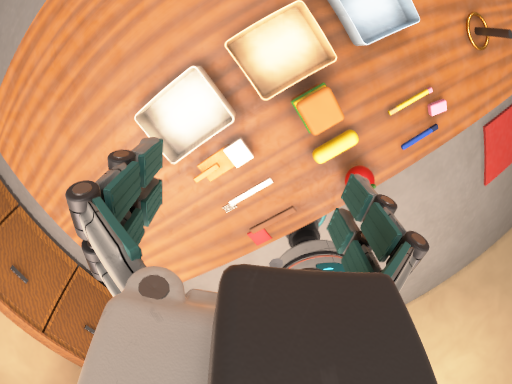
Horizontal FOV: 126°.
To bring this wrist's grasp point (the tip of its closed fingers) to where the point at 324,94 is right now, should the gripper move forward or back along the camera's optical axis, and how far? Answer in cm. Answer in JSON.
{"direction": "forward", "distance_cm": 21.8}

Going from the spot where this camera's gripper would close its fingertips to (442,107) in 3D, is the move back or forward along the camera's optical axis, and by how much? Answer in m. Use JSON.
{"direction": "forward", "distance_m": 0.266}

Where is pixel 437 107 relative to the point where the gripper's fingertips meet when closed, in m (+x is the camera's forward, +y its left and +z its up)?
(0.267, -0.439, 0.201)

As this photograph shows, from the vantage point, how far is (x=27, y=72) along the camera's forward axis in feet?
1.12

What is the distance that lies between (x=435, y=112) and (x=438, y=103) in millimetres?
25

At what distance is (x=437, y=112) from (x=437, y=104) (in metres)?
0.02

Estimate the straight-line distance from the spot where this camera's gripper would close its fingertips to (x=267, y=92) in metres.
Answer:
0.34

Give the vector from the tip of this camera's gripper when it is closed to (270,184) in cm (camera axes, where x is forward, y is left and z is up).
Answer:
(38.9, -3.5, 1.5)

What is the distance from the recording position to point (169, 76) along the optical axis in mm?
404

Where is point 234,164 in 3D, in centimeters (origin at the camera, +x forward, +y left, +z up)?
(48.5, 4.5, 5.8)

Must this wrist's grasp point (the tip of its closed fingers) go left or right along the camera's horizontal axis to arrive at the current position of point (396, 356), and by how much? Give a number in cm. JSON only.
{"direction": "right", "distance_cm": 2.0}

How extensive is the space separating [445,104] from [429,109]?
2.09 inches

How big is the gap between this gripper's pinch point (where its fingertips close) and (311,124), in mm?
292

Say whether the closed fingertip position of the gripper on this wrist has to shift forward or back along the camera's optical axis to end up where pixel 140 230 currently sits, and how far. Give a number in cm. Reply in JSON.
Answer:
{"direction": "back", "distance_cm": 3.4}

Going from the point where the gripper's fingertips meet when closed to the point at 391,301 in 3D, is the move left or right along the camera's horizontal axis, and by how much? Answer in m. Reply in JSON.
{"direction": "right", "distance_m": 0.023}

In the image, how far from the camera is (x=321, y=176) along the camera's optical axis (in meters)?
0.53

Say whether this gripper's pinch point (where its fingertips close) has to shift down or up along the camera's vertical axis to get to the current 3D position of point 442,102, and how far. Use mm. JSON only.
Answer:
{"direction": "up", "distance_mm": 215}

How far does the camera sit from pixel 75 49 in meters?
0.34

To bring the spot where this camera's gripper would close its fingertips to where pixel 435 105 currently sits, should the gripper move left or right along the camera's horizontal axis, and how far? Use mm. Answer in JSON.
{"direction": "right", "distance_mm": 430}

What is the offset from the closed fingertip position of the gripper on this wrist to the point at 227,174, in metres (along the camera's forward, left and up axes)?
(0.373, 0.063, 0.037)
